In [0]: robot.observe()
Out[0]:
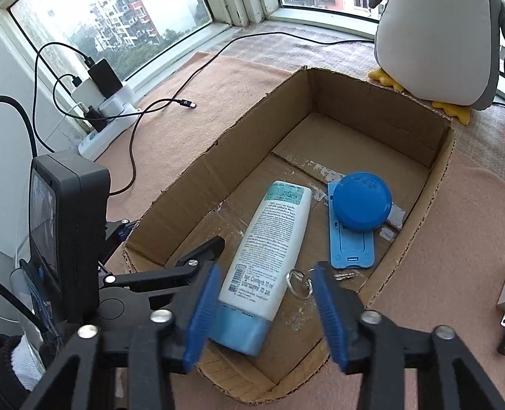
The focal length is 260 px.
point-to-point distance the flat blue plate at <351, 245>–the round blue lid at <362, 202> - 36mm
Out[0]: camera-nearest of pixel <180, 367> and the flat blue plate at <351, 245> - pixel <180, 367>
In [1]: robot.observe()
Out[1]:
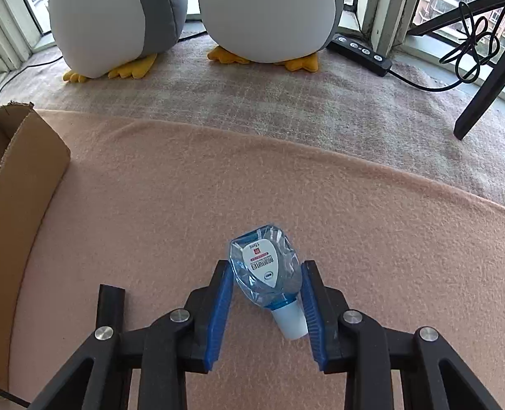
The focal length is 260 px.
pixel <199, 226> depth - 150mm
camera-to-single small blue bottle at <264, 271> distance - 111mm
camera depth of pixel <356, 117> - 180mm
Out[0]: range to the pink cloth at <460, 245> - 171mm
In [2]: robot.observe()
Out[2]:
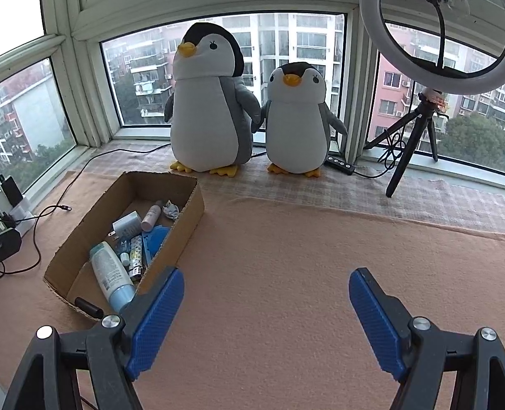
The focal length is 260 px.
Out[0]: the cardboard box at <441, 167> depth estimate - 157mm
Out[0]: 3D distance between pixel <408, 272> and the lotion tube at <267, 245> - 121mm
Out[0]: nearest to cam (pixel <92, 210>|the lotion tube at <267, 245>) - pixel <92, 210>
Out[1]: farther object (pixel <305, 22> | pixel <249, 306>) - pixel <305, 22>
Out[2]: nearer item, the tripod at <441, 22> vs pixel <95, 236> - the tripod at <441, 22>
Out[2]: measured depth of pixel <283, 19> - 407mm
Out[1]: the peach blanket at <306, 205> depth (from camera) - 150mm
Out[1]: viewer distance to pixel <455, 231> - 133mm
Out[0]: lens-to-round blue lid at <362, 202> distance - 189mm
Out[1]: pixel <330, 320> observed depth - 75mm
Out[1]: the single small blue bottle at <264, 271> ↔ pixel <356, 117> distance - 141mm
